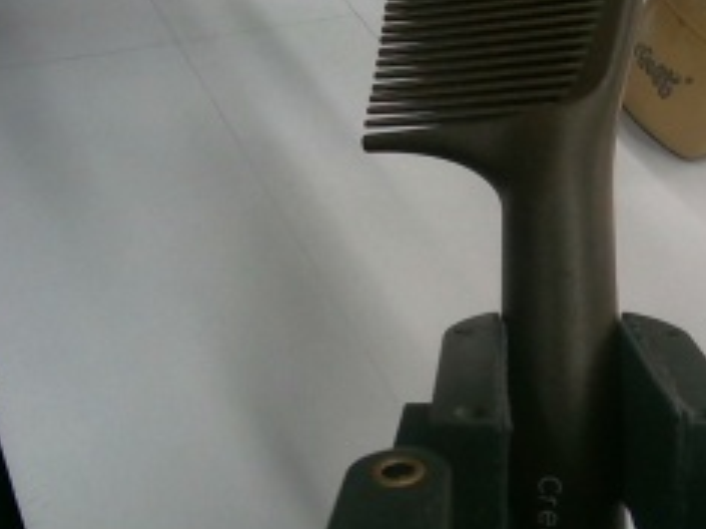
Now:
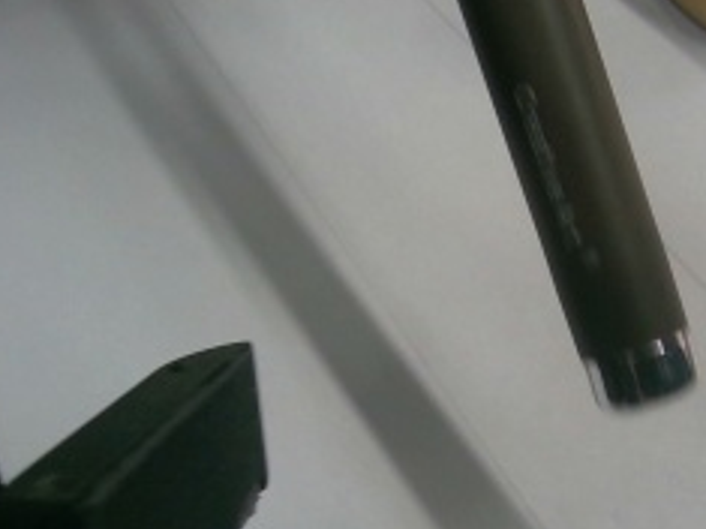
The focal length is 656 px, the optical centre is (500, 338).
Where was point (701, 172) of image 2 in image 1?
[639, 255]
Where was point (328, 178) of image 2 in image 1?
[320, 230]
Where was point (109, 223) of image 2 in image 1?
[122, 249]
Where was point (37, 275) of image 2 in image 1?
[53, 287]
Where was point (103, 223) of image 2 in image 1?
[117, 249]
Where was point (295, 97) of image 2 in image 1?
[297, 158]
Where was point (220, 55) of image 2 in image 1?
[234, 115]
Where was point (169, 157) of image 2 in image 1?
[181, 198]
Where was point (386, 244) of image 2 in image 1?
[365, 290]
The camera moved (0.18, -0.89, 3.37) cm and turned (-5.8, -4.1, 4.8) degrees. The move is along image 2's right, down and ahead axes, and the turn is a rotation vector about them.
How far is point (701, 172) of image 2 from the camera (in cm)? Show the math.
Same point in image 1: (639, 255)
Lens distortion: small
With the camera's turn undone = (639, 255) rotated by (5.8, 4.1, -4.8) degrees = (681, 170)
Disparity in x = 681 - 701 = -20 px
Pixels from centre = 681 - 500 = 181 px
Depth = (focal length * move right - pixels from centre * move ahead) / disparity = (656 * 0.18 - 181 * 3.37) / (-20) = (118.08 - 609.97) / (-20) = -491.89 / (-20) = 24.6 cm
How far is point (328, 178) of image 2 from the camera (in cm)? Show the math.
Same point in image 1: (320, 230)
Lens distortion: small
With the camera's turn undone = (320, 230) rotated by (5.8, 4.1, -4.8) degrees = (355, 177)
Disparity in x = 355 - 328 = 27 px
Pixels from centre = 355 - 500 = -145 px
Depth = (focal length * move right - pixels from centre * move ahead) / disparity = (656 * 0.18 - (-145) * 3.37) / 27 = (118.08 - (-488.65)) / 27 = 606.73 / 27 = 22.5 cm
